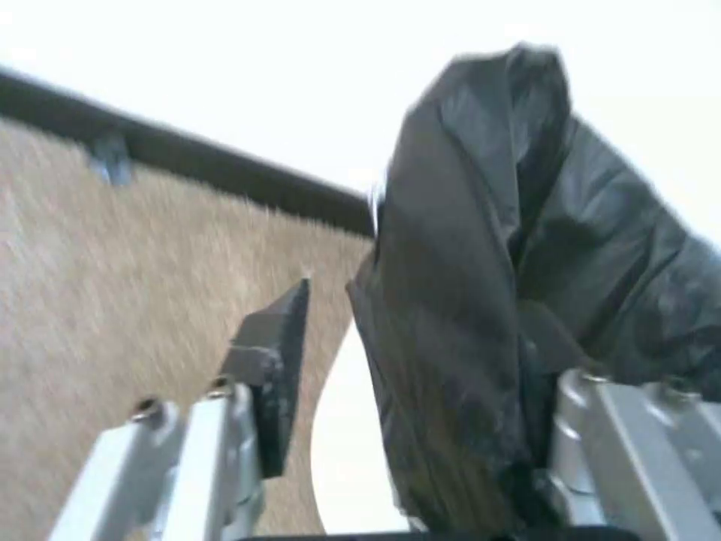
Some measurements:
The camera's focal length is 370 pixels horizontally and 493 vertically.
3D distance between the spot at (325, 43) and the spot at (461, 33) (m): 0.13
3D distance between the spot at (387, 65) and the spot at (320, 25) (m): 0.07
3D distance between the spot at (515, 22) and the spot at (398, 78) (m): 0.11
